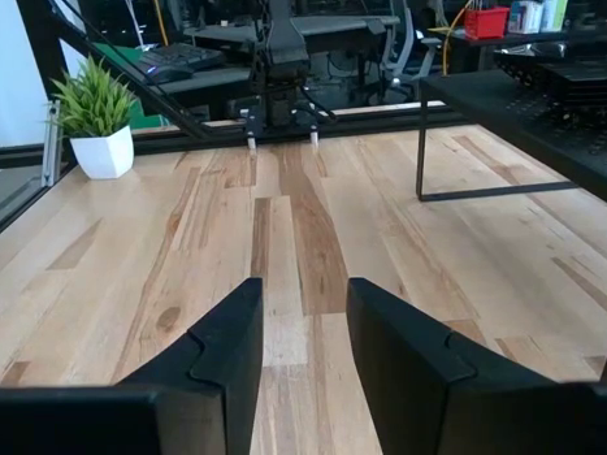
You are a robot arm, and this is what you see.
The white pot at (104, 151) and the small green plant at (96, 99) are 3 in apart.
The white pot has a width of 3 in.
